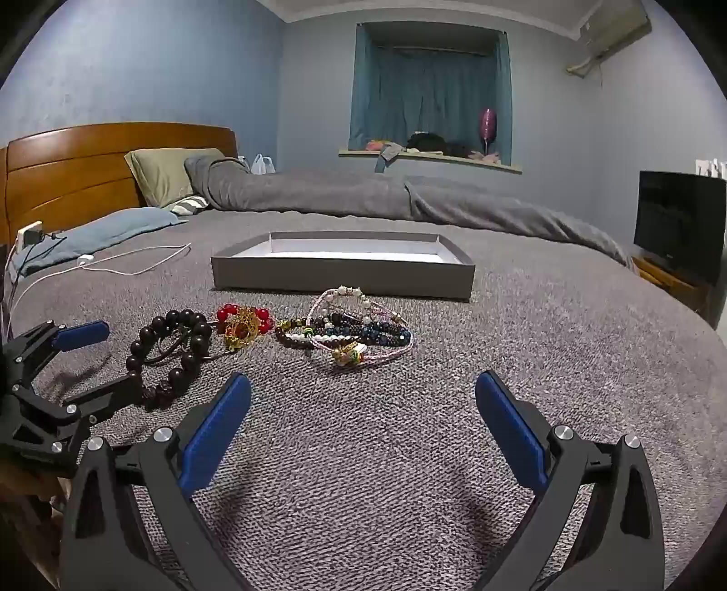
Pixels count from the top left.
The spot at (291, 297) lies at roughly 27.6 centimetres from the camera.
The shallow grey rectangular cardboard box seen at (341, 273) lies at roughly 27.9 centimetres from the camera.
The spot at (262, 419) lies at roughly 14.4 centimetres from the camera.
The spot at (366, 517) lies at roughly 9.7 centimetres from the camera.
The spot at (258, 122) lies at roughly 198.3 centimetres from the camera.
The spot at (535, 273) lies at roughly 37.7 centimetres from the camera.
